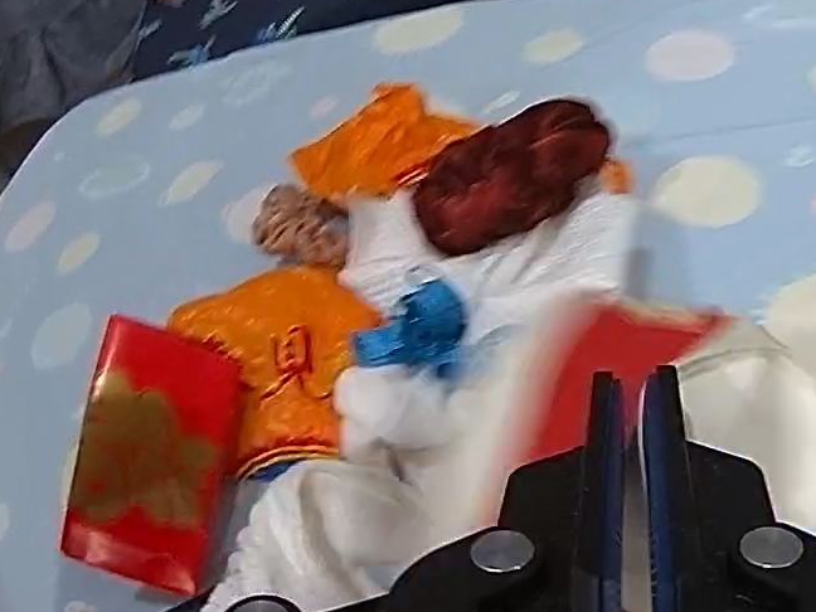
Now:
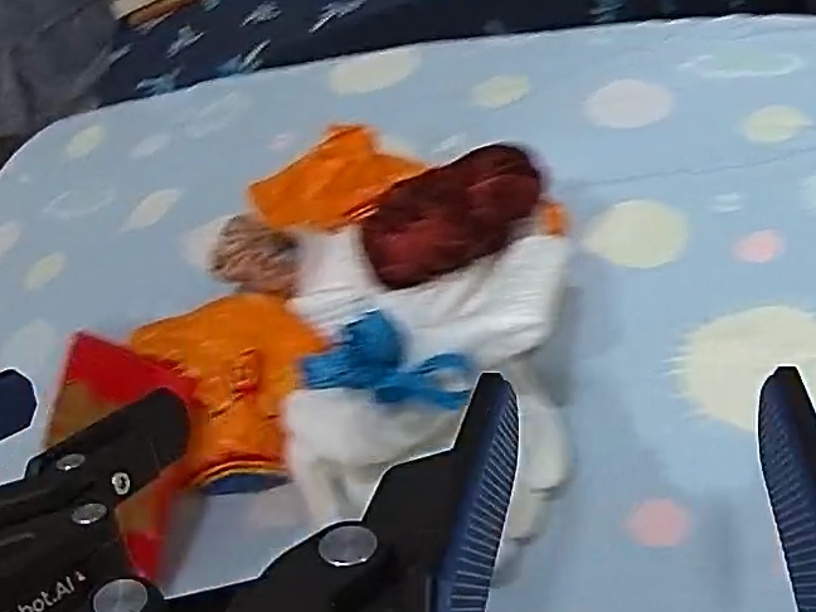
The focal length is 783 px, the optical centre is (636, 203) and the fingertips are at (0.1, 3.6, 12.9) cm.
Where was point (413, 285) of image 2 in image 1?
[473, 251]
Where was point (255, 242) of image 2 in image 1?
[299, 212]
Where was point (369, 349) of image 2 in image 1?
[427, 322]
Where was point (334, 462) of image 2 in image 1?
[393, 445]
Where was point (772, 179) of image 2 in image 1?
out of view
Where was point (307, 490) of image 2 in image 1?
[365, 475]
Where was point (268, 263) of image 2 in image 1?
[315, 234]
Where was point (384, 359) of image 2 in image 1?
[444, 332]
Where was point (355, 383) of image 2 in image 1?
[413, 359]
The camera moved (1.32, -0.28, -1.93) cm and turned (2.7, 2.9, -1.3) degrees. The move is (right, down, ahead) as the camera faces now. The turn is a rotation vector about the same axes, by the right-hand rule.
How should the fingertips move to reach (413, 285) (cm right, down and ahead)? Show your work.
Match in image 1: (473, 251)
Lens distortion: too large to triangulate
Depth: about 29.6 cm
Right of the camera: about -8.7 cm
Down from the camera: about 3.2 cm
Offset = (right, down, depth) - fingertips = (-8.7, 3.2, 29.6) - (0.1, 3.6, 12.9) = (-8.8, -0.4, 16.7) cm
Between the fingers? no
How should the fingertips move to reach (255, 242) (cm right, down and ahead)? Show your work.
Match in image 1: (299, 212)
Lens distortion: too large to triangulate
Depth: about 32.8 cm
Right of the camera: about -17.5 cm
Down from the camera: about 1.8 cm
Offset = (right, down, depth) - fingertips = (-17.5, 1.8, 32.8) - (0.1, 3.6, 12.9) = (-17.6, -1.8, 19.9) cm
Between the fingers? no
